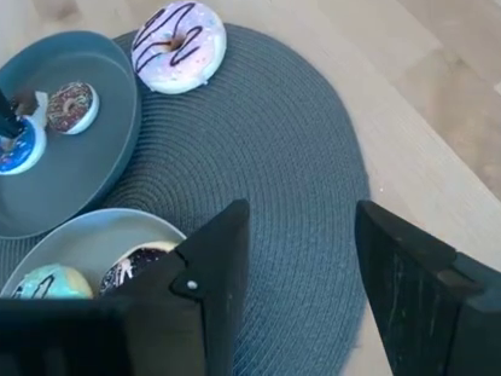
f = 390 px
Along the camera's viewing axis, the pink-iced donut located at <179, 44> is 31.6 centimeters out.
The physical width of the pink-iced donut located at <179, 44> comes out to 8.1 centimeters.
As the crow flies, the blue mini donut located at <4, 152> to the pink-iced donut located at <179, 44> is 16.0 centimeters.
